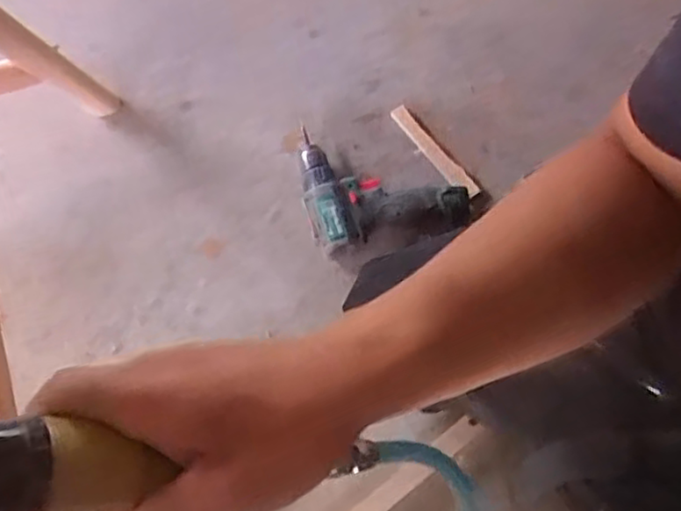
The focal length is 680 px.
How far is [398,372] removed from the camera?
0.289 metres

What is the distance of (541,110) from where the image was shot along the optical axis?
36.46 inches

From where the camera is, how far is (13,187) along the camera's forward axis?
3.118ft

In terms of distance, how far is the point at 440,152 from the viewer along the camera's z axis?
92.2 centimetres

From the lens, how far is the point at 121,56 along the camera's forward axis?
39.66 inches

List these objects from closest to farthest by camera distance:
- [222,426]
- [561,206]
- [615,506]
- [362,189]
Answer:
[222,426]
[561,206]
[615,506]
[362,189]

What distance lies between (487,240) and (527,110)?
633 mm

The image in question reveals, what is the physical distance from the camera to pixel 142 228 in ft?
3.044

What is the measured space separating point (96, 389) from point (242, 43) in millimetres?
830

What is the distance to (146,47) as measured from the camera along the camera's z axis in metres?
1.021

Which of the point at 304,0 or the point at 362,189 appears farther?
the point at 304,0

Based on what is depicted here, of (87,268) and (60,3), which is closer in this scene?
(87,268)

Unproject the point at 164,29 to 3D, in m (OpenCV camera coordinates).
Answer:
(-0.266, -0.342, 1.033)

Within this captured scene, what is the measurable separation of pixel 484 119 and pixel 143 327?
53.3cm

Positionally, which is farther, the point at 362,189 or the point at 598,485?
the point at 362,189

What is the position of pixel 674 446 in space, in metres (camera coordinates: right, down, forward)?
(0.216, 0.124, 0.443)

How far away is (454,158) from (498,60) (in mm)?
165

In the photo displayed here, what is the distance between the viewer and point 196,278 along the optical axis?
90.4 cm

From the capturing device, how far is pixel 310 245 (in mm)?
908

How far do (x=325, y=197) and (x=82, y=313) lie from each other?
1.149ft

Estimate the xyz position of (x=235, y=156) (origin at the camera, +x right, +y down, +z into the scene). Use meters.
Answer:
(-0.146, -0.137, 0.948)

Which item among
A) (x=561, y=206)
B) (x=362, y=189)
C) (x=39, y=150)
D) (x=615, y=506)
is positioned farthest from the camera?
(x=39, y=150)

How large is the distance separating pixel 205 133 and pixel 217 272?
0.678 feet
